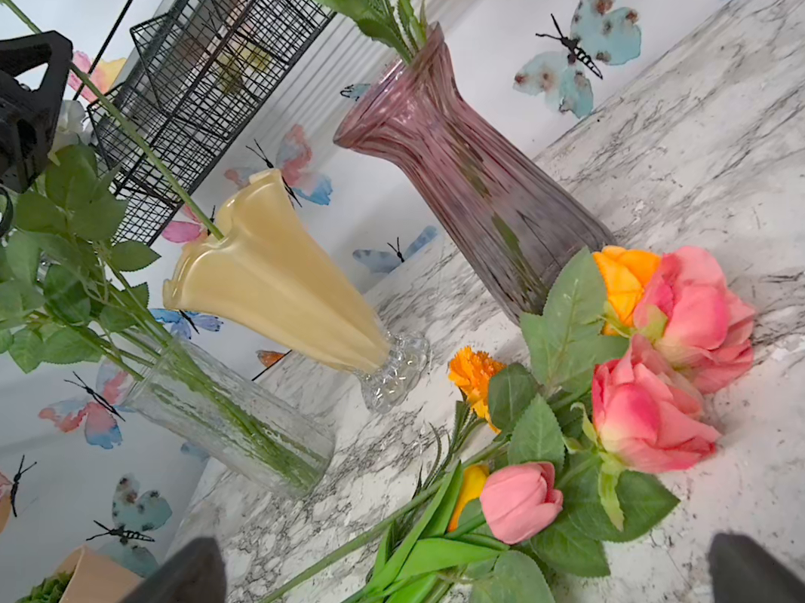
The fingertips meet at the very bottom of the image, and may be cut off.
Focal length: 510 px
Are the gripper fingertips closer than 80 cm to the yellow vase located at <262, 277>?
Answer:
Yes.
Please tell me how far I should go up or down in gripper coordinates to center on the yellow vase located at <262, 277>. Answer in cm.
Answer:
The gripper should go 9.4 cm down.
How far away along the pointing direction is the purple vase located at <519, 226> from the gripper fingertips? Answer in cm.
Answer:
Something like 27.3 cm.
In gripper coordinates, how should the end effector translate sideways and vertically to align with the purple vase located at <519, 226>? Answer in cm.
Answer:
Go 4.2 cm right and 3.9 cm down.
